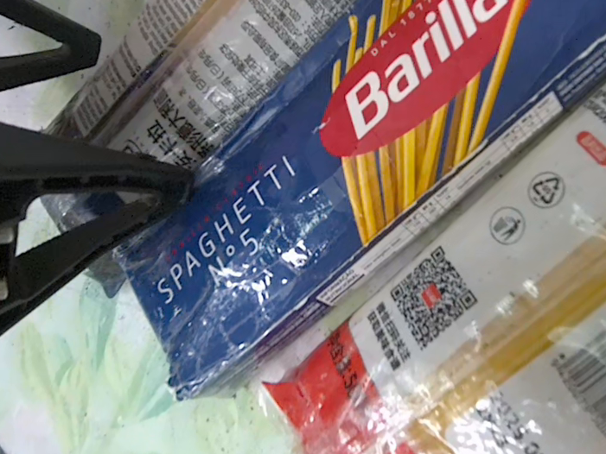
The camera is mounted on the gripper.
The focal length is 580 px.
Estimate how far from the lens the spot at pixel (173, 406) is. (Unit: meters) 0.26 m
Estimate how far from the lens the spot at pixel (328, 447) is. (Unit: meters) 0.19 m
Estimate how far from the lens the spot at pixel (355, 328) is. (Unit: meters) 0.20 m
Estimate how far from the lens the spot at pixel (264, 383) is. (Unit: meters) 0.22 m
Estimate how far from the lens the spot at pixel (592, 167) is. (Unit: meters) 0.16 m
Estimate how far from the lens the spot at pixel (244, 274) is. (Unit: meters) 0.20 m
